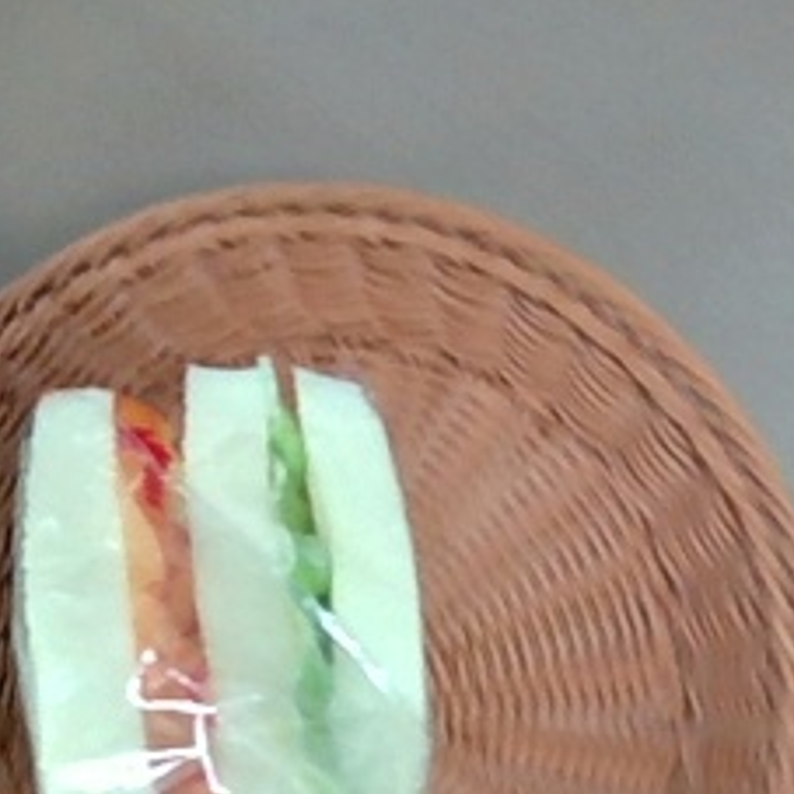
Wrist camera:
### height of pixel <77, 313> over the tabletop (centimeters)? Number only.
4.7

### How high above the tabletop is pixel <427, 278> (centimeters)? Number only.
3.9

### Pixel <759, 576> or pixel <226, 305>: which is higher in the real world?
pixel <759, 576>

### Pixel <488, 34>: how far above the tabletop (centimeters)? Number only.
0.0

